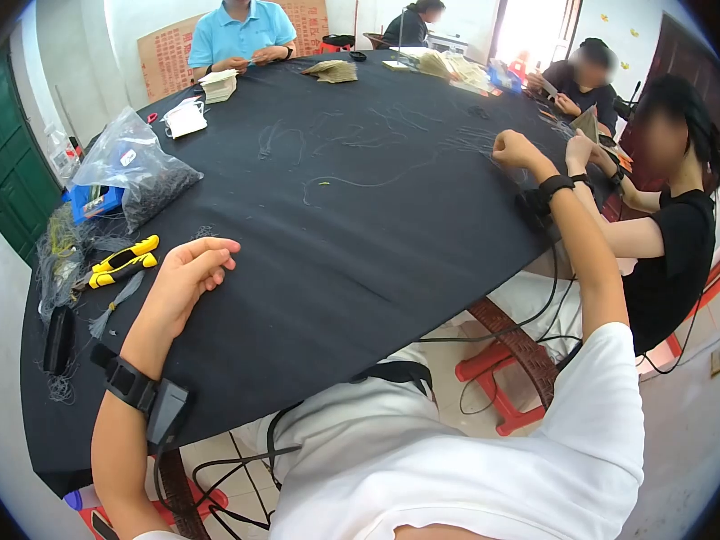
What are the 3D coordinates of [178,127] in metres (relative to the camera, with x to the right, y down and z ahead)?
(-0.442, -0.350, 0.498)

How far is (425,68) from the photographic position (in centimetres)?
77.7

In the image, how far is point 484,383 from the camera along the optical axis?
2.694 ft

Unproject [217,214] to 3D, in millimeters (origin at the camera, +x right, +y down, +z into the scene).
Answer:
(-202, -79, 349)

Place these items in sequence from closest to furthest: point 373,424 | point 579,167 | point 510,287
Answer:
point 373,424, point 579,167, point 510,287

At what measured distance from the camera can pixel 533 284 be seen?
59.2 cm

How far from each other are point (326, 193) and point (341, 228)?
0.241ft

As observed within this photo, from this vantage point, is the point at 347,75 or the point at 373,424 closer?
the point at 373,424

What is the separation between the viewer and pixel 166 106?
25.34 inches

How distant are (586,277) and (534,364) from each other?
13.5 centimetres

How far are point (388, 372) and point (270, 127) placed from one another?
521 millimetres

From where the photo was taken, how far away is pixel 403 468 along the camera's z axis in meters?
0.187

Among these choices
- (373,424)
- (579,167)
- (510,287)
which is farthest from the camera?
(510,287)

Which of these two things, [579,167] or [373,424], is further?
[579,167]

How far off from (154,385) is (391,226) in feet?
1.063

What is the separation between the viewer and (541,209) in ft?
1.094

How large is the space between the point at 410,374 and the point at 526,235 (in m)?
0.286

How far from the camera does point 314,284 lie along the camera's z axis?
11.41 inches

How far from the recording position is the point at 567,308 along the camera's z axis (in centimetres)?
49.9

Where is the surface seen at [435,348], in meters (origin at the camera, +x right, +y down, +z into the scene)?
(0.296, 0.308, 1.022)

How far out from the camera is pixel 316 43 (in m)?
2.589

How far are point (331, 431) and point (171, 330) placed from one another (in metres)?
0.237

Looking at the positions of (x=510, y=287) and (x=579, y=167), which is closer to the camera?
(x=579, y=167)
